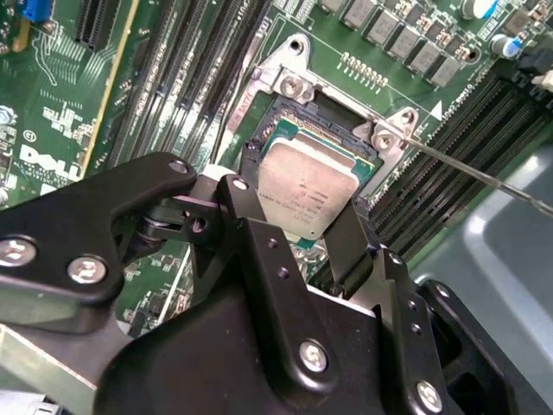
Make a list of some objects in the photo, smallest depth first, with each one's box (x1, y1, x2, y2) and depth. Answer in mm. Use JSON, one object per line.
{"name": "black expansion slot", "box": [75, 0, 120, 52], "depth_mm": 116}
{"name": "black expansion slot", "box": [108, 0, 189, 168], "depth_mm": 122}
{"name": "black expansion slot", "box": [183, 0, 271, 157], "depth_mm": 123}
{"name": "cylindrical capacitor", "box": [491, 35, 522, 59], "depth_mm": 125}
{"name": "green circuit motherboard", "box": [0, 0, 553, 329], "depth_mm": 139}
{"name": "black expansion slot", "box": [371, 62, 553, 260], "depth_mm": 143}

